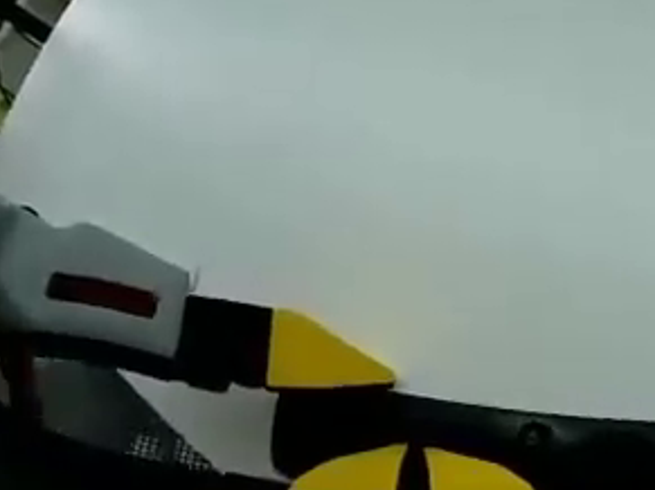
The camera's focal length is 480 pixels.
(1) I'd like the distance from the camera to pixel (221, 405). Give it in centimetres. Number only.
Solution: 18.8
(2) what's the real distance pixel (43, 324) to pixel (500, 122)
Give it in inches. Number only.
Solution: 6.1
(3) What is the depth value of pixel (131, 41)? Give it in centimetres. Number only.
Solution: 35.4
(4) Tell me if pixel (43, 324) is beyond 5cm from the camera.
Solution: yes
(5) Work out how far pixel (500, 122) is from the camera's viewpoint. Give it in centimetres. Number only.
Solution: 15.4
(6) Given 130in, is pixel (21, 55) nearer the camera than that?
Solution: yes
